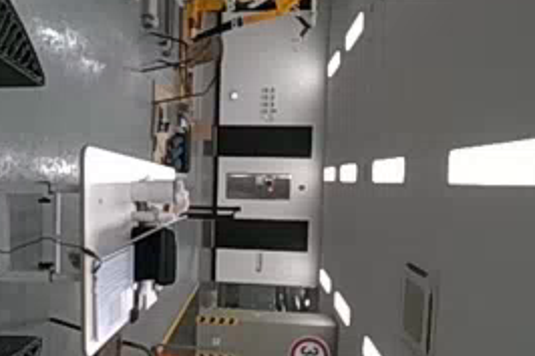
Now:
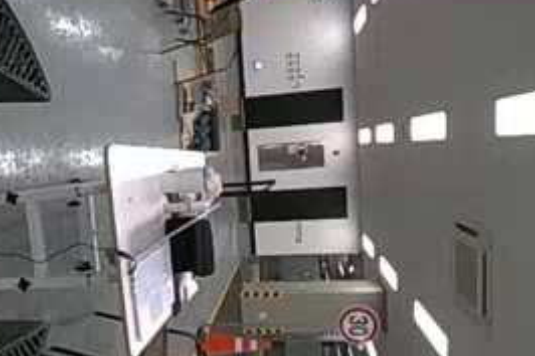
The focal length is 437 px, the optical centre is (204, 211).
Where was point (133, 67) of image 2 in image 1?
[114, 81]
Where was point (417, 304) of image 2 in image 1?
[366, 340]
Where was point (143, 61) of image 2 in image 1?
[124, 77]
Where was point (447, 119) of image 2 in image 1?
[406, 164]
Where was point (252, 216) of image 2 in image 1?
[215, 241]
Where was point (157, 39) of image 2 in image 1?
[140, 57]
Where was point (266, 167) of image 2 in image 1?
[233, 195]
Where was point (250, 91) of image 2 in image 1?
[224, 119]
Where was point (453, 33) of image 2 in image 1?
[416, 85]
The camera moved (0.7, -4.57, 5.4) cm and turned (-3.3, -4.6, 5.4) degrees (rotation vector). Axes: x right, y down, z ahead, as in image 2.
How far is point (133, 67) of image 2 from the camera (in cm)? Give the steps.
In image 1: (114, 81)
Lens distortion: small
Corrected for the turn = (114, 81) rotated by (3.3, 4.6, -5.4) degrees = (136, 63)
Shift in y = 63 − 67 = -4 px, too small to triangulate
Depth by eye ≈ 342.1 cm
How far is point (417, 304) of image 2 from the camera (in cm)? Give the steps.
In image 1: (366, 340)
Lens distortion: small
Corrected for the turn = (366, 340) rotated by (3.3, 4.6, -5.4) degrees = (415, 299)
Shift in y = 299 − 304 = -5 px, too small to triangulate
Depth by eye ≈ 560.6 cm
